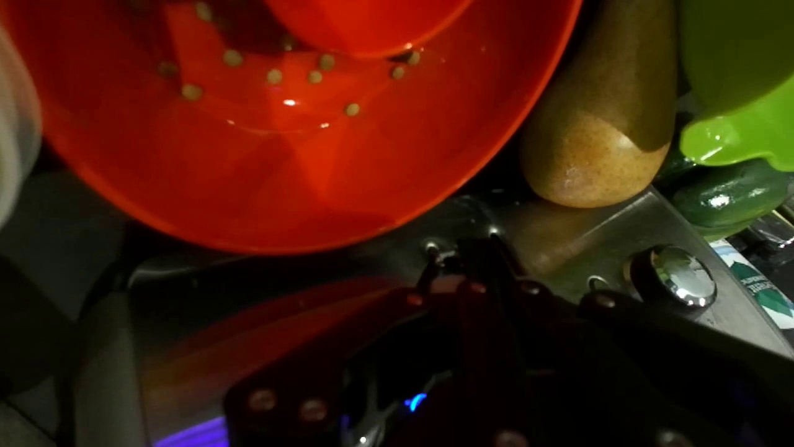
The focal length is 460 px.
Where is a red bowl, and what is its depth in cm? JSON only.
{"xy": [255, 172], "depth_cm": 15.1}
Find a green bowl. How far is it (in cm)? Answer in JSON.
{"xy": [737, 31], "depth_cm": 15.0}
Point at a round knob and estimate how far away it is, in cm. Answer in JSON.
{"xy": [671, 275], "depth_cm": 19.4}
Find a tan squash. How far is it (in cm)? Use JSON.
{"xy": [599, 123], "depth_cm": 18.3}
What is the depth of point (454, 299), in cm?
12.7
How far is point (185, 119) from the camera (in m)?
0.138
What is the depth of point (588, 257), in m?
0.207
